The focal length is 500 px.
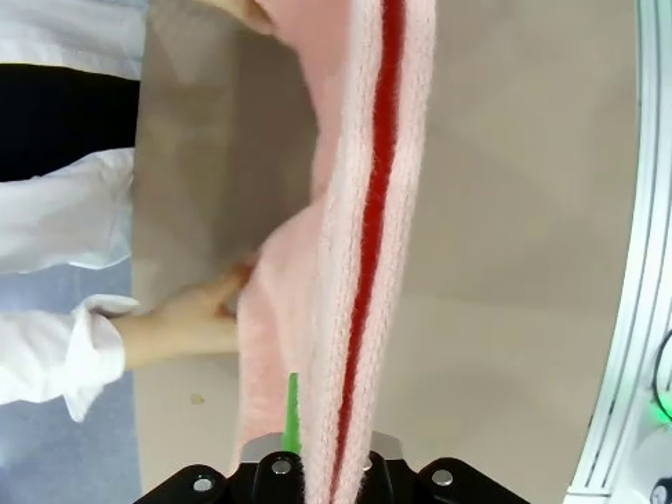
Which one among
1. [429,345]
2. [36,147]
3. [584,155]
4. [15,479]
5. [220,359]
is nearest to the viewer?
[36,147]

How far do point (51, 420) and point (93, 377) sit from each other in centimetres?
180.8

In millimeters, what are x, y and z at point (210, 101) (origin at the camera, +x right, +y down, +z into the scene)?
(-149, -181, 568)

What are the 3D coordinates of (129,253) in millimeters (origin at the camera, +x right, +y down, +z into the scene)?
(-283, 0, 646)

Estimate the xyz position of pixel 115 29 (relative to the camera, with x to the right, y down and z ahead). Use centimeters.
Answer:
(-26.4, -27.1, 52.3)

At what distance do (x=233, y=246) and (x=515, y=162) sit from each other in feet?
1.096

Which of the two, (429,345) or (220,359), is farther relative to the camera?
(220,359)

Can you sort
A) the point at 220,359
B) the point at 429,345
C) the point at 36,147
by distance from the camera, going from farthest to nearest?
the point at 220,359 > the point at 429,345 > the point at 36,147

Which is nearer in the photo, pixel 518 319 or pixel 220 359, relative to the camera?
pixel 518 319

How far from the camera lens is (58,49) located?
1.437 ft

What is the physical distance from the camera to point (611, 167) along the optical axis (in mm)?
485

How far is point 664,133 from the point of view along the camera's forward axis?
1.914ft

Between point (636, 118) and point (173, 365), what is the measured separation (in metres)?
0.639

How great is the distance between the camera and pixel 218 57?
1.835 ft

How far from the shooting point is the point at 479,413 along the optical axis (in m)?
0.547

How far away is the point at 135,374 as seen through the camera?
633mm

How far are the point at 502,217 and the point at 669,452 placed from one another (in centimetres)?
44.2

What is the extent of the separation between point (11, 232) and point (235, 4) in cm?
31.5

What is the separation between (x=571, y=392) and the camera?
20.56 inches

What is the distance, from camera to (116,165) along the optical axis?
0.562m

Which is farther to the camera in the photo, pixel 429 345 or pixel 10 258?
pixel 429 345

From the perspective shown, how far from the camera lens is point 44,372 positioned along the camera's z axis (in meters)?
0.402

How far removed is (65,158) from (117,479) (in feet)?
5.813
